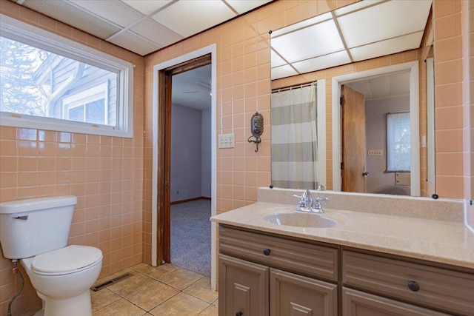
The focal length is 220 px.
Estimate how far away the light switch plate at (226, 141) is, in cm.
183.8
